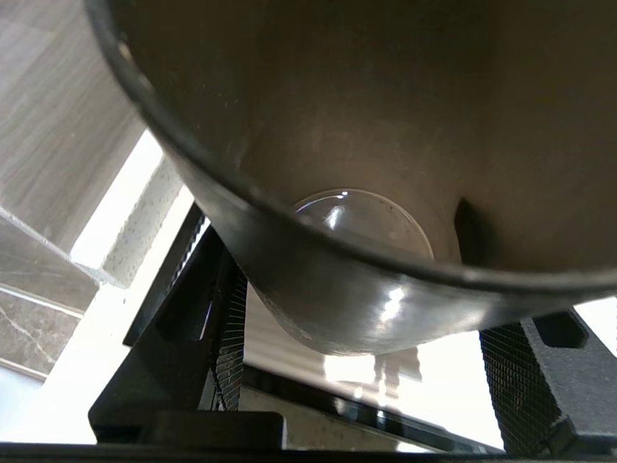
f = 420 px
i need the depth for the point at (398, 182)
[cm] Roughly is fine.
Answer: 13 cm
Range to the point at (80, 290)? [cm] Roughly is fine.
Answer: 52 cm
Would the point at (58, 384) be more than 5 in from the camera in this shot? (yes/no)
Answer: yes
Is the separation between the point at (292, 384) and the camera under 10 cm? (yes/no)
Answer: no
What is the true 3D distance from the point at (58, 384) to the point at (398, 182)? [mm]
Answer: 217 mm
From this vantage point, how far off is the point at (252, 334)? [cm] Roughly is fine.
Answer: 18 cm
